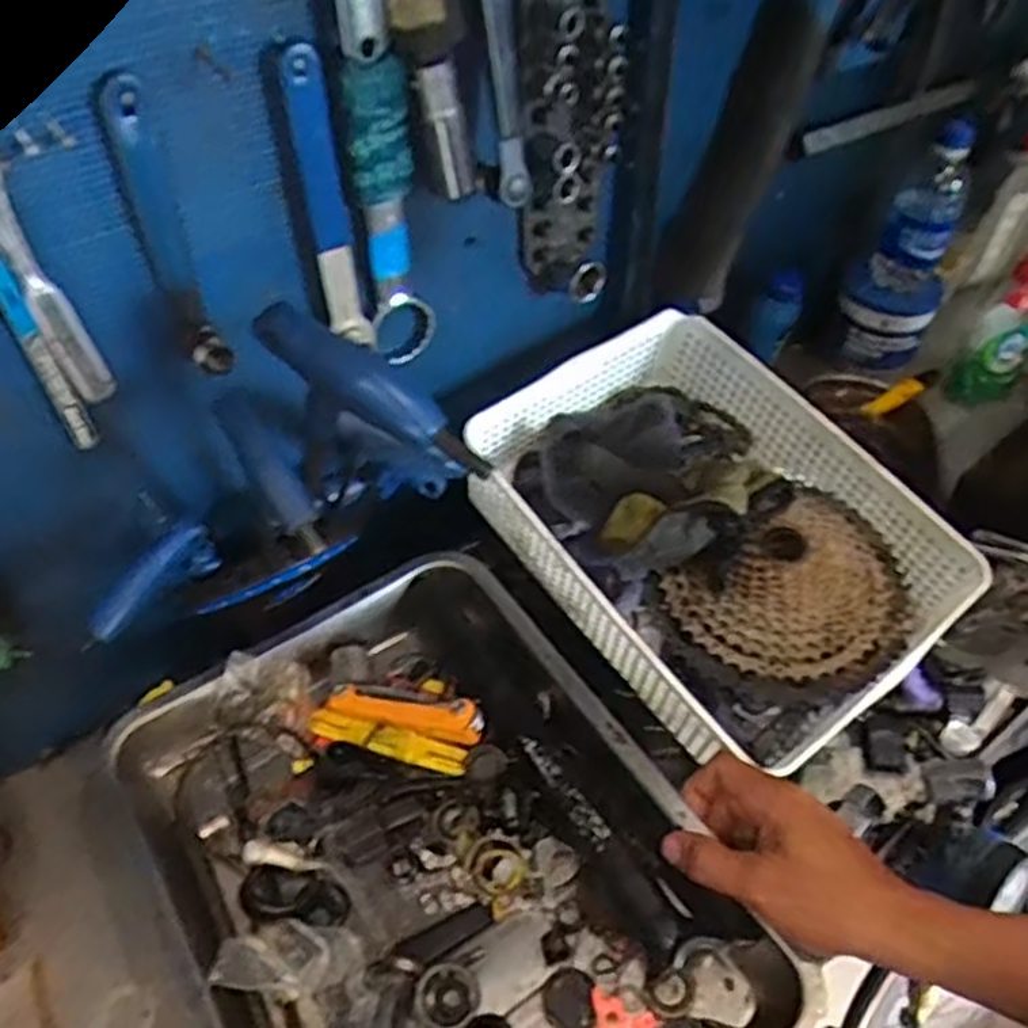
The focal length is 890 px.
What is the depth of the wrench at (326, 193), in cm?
53.1
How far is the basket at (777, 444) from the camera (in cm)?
67.4
